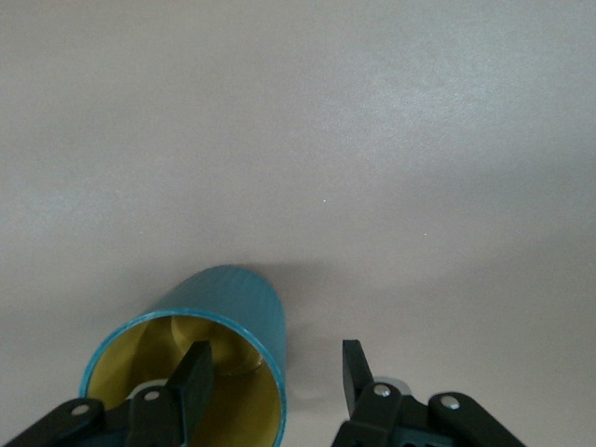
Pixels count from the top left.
### Which is further off, the surface at (253, 315) or the surface at (304, 303)?
surface at (304, 303)

### distance camera the surface at (466, 82)
I need it in inches.
8.7

### Can you tell how far the surface at (405, 155) is from the camera? I need it in inches.
8.8

### Is the gap between the camera and the surface at (329, 350) smaller than 5 inches? True or false?
false

### In the actual world, the surface at (496, 246) is how far from the surface at (466, 82)? I need it in inches.
4.1

